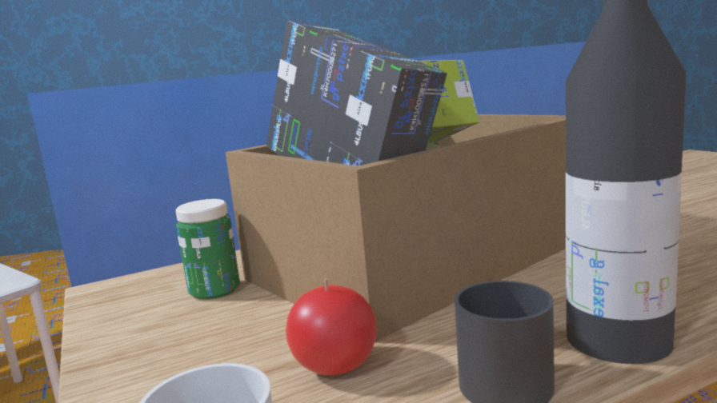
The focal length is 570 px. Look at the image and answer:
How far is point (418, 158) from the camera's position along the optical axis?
1.811 feet

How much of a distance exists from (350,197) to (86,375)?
0.30 m

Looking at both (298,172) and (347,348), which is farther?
(298,172)

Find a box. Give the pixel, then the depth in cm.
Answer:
(350, 99), 56.4 cm

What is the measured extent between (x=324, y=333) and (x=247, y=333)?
0.16 metres

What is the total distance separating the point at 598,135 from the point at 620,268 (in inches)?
4.26

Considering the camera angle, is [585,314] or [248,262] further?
[248,262]

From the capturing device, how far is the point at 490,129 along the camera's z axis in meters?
0.83

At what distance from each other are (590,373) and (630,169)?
169 millimetres

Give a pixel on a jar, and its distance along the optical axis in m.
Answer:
(207, 249), 0.668 m

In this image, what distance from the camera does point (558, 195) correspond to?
2.356 ft

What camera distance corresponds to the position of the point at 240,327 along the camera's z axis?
60.5 centimetres

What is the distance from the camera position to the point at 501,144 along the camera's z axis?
0.63m

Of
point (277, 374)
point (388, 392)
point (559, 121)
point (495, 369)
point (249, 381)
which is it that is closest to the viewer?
point (249, 381)

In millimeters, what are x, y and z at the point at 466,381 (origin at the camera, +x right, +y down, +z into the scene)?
(84, 140, 437)

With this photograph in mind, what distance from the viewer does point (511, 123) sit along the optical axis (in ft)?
2.64

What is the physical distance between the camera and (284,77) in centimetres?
65.2

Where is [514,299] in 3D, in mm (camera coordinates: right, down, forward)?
(130, 82, 470)

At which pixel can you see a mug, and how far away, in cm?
[505, 345], 40.8 cm

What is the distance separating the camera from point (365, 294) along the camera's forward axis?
0.54 m
